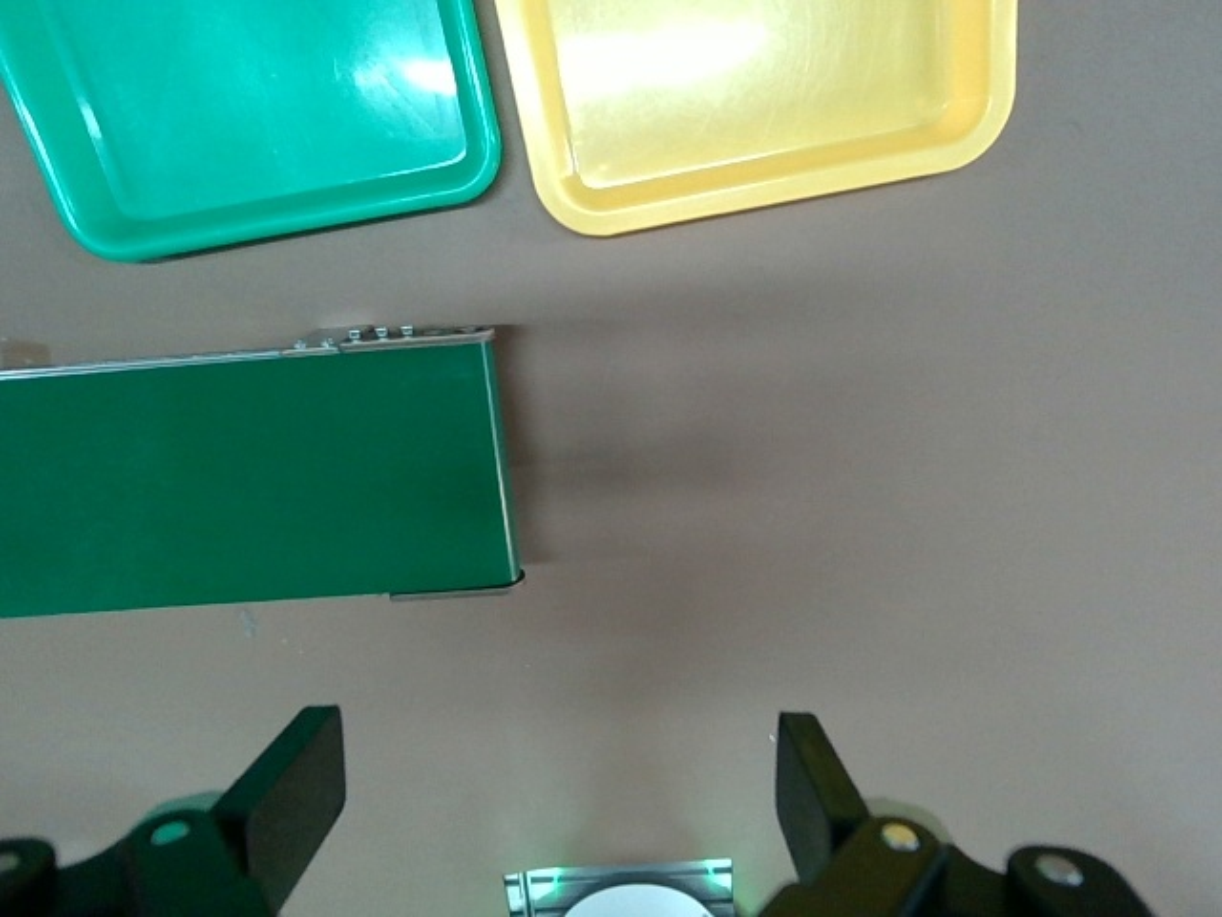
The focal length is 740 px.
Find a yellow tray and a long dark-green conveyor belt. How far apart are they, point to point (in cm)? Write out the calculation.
Yellow tray: pixel (762, 98), depth ~ 41.8 cm
Long dark-green conveyor belt: pixel (247, 480), depth ~ 42.3 cm
Gap in the image plane ~ 36.7 cm
Depth gap = 42.3 - 41.8 = 0.5 cm
Total distance = sqrt(gap in the image plane**2 + depth gap**2) = sqrt(36.7**2 + 0.5**2) = 36.7 cm
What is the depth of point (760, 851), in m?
0.63
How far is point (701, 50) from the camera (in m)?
0.41
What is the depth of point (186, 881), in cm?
9.5
